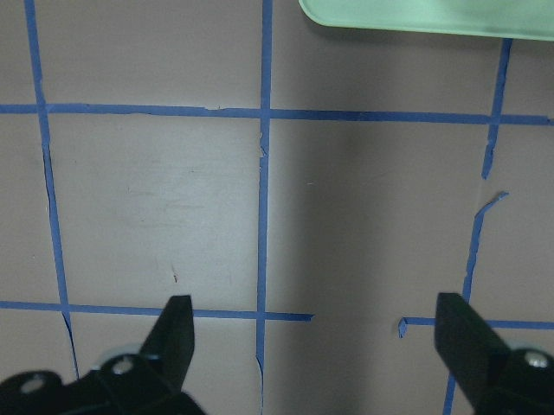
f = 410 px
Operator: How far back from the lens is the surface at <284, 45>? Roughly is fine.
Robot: about 41 centimetres
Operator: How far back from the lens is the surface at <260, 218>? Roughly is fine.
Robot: about 45 centimetres
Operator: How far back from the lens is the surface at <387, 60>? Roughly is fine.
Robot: about 41 centimetres
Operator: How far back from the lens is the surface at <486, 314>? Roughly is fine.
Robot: about 48 centimetres
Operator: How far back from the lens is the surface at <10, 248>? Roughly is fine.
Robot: about 47 centimetres
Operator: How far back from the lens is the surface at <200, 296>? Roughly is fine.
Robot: about 48 centimetres
